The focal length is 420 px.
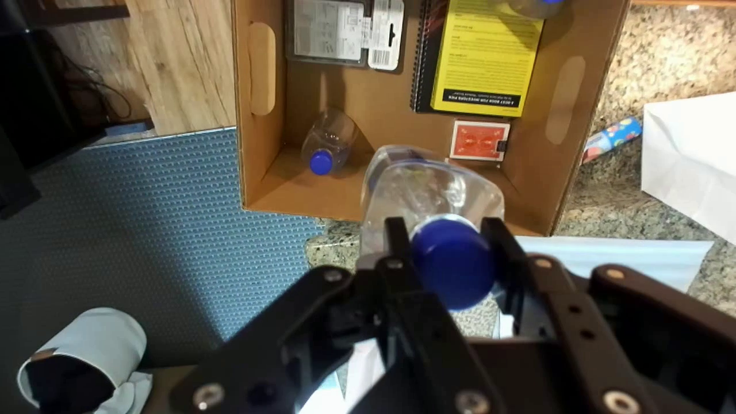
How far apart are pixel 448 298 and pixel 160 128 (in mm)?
1732

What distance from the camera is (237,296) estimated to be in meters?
1.967

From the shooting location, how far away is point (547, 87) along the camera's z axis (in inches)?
22.56

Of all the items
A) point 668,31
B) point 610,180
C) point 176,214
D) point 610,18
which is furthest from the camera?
point 176,214

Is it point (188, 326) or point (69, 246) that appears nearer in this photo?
point (69, 246)

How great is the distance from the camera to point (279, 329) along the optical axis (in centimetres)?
9.7

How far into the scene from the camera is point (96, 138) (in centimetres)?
153.4

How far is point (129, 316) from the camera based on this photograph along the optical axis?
6.689ft

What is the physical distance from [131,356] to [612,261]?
2070mm

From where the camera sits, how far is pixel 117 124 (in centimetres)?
160.1

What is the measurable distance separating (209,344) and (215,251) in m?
0.569

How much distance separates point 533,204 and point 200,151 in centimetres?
140.5

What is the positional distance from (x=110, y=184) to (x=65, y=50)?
512 millimetres

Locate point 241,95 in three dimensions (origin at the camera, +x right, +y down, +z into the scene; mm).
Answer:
(-142, -124, 464)

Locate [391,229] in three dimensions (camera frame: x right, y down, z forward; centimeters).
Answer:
(0.8, 0.8, 15.7)

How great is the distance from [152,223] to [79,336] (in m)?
0.593

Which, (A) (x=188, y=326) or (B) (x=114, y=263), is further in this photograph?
(A) (x=188, y=326)

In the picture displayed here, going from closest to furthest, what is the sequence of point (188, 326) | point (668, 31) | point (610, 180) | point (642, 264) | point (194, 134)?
1. point (668, 31)
2. point (642, 264)
3. point (610, 180)
4. point (194, 134)
5. point (188, 326)

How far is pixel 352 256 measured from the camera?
703 mm

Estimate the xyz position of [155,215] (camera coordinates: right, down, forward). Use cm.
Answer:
(-90.3, 3.1, 177.0)

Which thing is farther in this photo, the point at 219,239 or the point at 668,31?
the point at 219,239

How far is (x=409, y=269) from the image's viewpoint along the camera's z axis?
12.6 centimetres

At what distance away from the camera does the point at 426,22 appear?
0.642 metres
